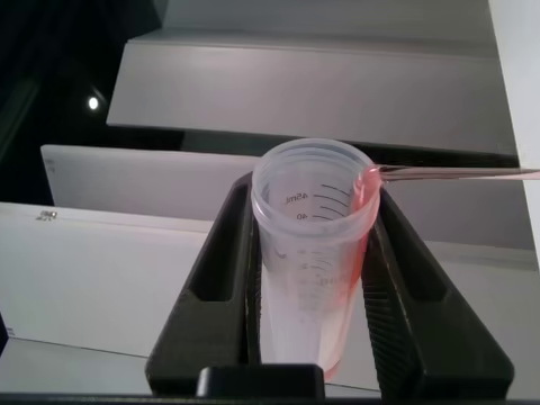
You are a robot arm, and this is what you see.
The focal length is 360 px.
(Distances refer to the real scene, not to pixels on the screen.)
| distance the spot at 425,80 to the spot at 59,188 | 4.7 feet |
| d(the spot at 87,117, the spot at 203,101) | 2.3 feet |
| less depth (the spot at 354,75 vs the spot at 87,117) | The spot at 354,75 |
